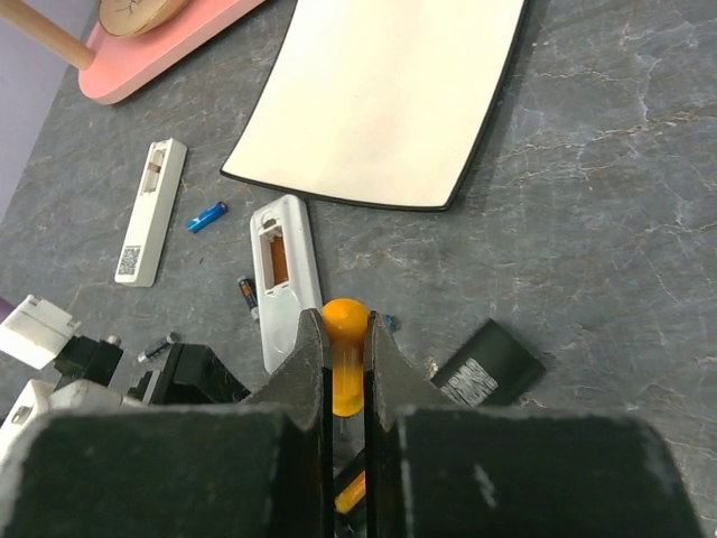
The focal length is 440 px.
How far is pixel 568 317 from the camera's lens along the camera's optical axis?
230mm

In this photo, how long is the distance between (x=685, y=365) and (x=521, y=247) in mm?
96

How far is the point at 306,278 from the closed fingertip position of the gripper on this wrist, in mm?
155

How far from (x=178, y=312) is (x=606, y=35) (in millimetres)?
376

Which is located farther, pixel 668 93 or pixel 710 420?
pixel 668 93

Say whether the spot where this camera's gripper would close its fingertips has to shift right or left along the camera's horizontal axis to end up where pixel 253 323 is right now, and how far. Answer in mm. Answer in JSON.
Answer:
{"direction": "left", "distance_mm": 77}

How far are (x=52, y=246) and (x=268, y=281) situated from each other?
0.380 m

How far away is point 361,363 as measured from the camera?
0.138 metres

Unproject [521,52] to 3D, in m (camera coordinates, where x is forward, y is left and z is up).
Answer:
(0.288, -0.110, 0.144)

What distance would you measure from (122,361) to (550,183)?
38.6 centimetres

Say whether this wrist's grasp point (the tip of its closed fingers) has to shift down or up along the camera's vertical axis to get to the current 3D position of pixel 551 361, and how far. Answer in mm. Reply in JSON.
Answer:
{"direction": "down", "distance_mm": 30}

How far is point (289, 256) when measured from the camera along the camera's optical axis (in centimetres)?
31.0

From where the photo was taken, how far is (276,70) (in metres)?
0.386

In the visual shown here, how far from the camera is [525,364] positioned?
0.732 ft

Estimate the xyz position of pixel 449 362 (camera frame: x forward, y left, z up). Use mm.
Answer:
(238, -51, -51)

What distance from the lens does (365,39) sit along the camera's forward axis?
347 millimetres

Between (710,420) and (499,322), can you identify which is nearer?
(710,420)

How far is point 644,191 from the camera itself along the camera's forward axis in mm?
229

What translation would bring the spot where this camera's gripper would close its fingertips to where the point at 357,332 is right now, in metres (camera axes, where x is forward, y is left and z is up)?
(-0.017, -0.003, -0.001)

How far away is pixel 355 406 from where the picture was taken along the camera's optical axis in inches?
5.77

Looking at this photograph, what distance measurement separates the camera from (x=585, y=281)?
0.757 ft

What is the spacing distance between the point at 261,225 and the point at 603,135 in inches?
9.15

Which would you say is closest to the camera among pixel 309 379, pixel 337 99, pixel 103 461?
pixel 103 461

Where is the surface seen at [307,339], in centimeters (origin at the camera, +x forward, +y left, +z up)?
(12.4, 1.4, -2.0)

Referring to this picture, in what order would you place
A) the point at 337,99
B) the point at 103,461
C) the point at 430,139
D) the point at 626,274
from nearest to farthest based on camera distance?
the point at 103,461, the point at 626,274, the point at 430,139, the point at 337,99

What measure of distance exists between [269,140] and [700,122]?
0.289 meters
